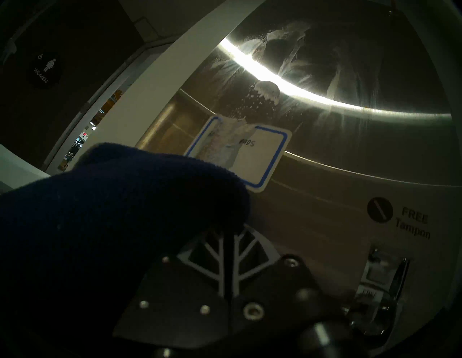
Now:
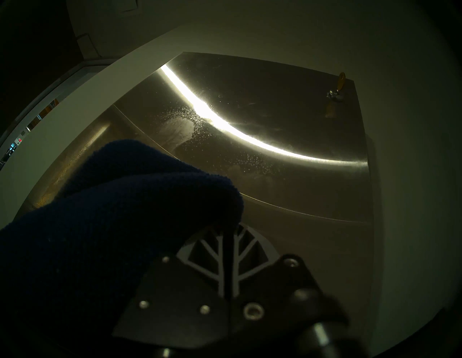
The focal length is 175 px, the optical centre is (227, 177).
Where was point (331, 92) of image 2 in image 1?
[390, 12]
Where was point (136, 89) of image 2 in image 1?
[250, 16]
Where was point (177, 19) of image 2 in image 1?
out of view
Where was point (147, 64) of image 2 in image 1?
[232, 16]
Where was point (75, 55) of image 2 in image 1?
[136, 39]
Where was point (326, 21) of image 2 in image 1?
out of view
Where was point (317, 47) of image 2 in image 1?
out of view
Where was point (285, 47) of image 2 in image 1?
out of view
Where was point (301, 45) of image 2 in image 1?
out of view
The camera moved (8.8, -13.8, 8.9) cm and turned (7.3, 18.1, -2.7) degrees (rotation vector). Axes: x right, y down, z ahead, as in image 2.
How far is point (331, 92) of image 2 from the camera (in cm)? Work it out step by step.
Same point in image 1: (390, 12)
Lens distortion: too large to triangulate
Depth by eye ≈ 20.9 cm
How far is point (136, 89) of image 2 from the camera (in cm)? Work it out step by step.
Same point in image 1: (250, 16)
Lens distortion: too large to triangulate
Depth by eye ≈ 23.0 cm
